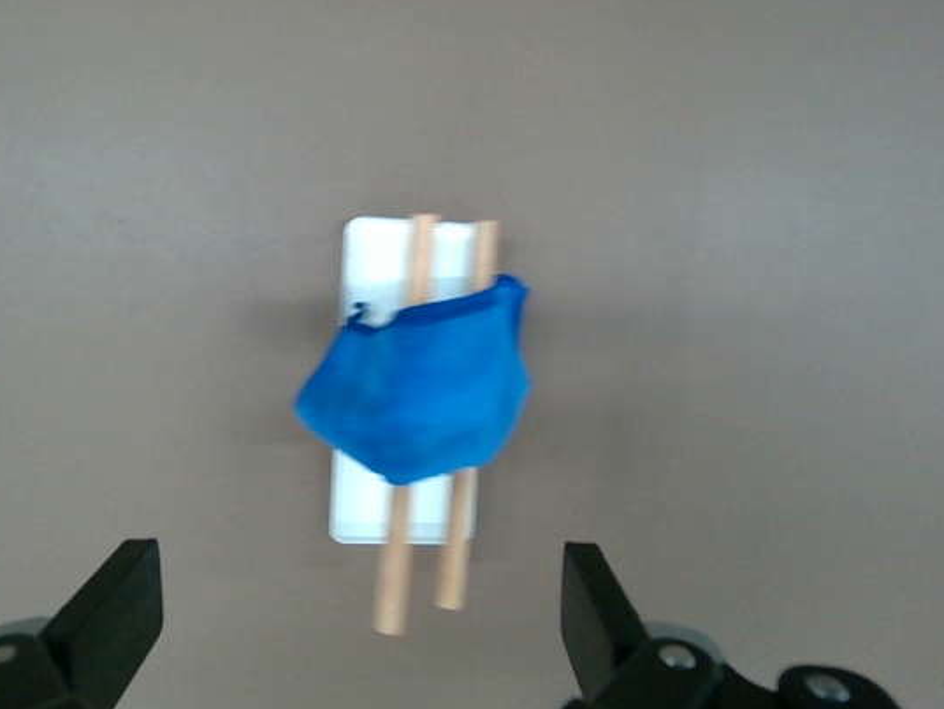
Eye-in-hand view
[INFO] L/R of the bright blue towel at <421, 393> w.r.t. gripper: right
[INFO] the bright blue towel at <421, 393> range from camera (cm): 38
